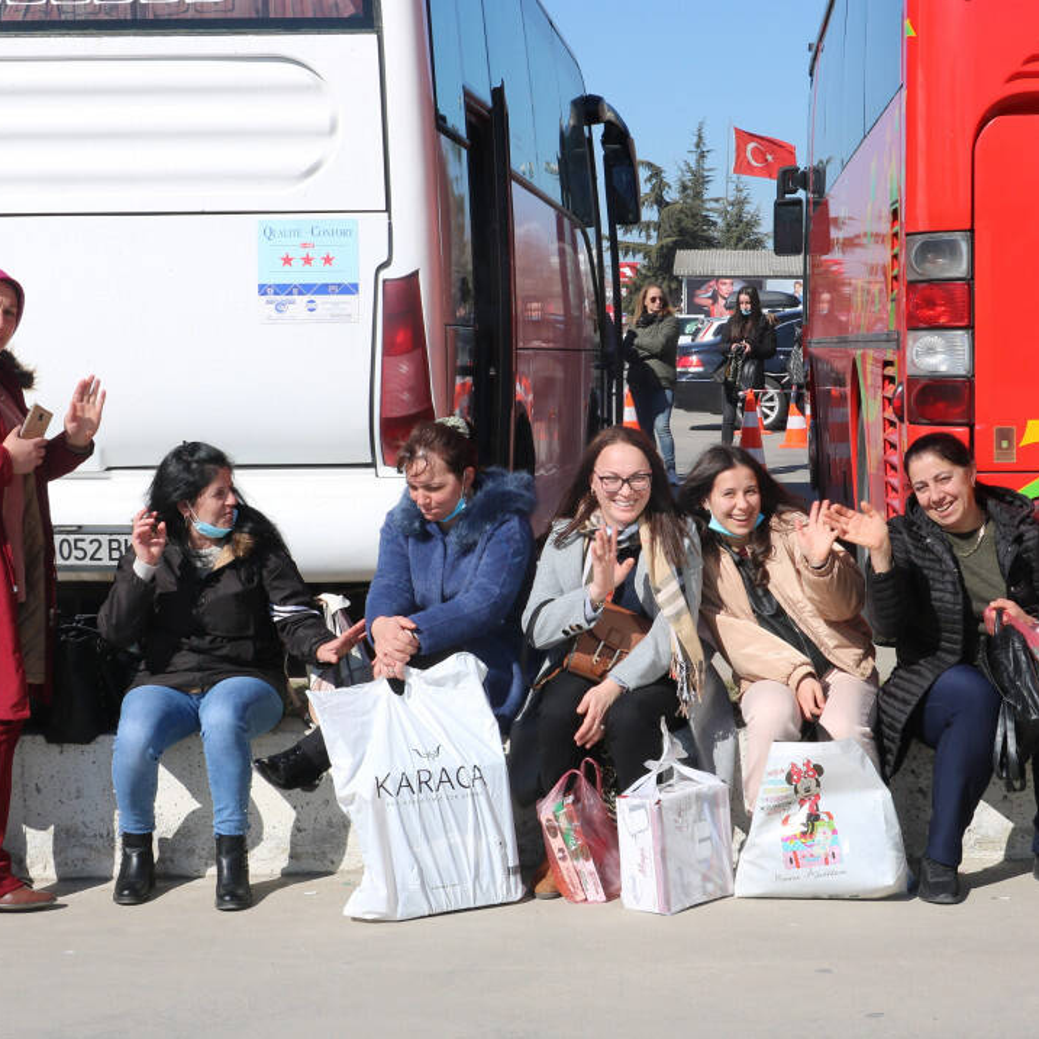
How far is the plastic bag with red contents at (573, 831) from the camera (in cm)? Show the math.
Edge pixels: (570, 769), (598, 902)
Actual span ≈ 37.2 cm
Apparent span = √((598 - 570)² + (902 - 769)²) = 136 px
Focal length ≈ 1870 px
Depth = focal length · actual span / apparent span = 1870 · 37.2 / 136 = 511.5 cm
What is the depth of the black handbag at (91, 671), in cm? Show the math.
Edge pixels: (92, 615), (63, 743)
Actual span ≈ 38.3 cm
Apparent span = √((92 - 63)² + (743 - 615)²) = 131 px
Depth = focal length · actual span / apparent span = 1870 · 38.3 / 131 = 546.7 cm
